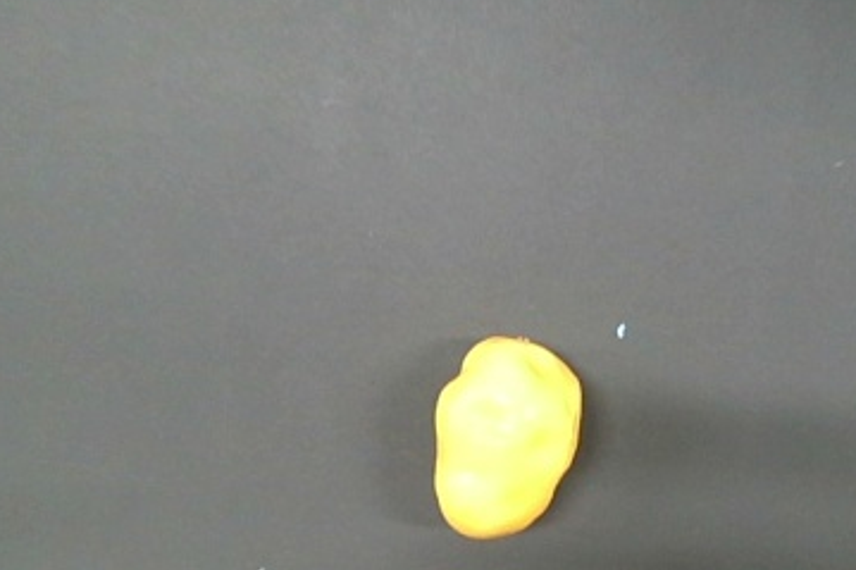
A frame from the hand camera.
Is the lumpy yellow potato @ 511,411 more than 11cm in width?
no
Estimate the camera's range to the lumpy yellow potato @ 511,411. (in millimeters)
400
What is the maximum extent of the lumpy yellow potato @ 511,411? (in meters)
0.090
